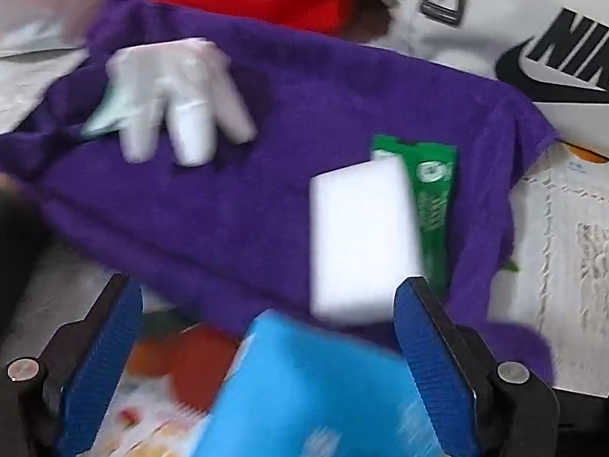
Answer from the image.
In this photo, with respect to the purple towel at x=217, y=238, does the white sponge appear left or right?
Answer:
right
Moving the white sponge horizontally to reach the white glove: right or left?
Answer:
left
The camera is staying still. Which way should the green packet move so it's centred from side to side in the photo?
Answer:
left
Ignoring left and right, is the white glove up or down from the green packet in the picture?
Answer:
up
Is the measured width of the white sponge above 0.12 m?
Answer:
no
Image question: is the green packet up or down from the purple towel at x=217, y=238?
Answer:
up
